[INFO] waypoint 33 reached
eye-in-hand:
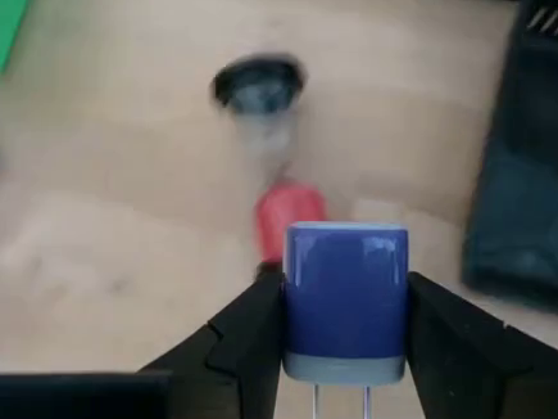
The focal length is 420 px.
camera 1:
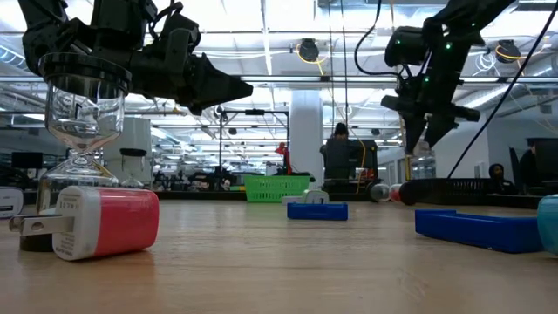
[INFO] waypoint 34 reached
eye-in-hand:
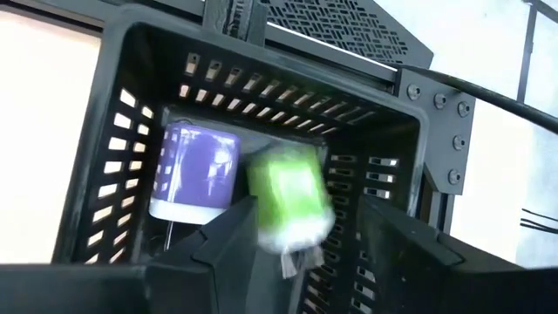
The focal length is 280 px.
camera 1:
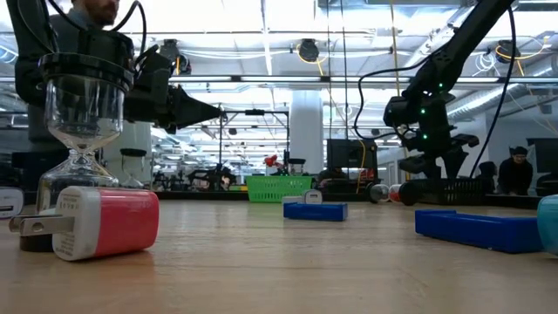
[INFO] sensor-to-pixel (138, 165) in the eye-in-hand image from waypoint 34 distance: 109 mm
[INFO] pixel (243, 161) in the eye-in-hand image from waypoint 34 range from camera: 137 mm
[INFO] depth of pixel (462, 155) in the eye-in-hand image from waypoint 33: 213 mm
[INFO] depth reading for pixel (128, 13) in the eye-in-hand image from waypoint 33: 250 mm
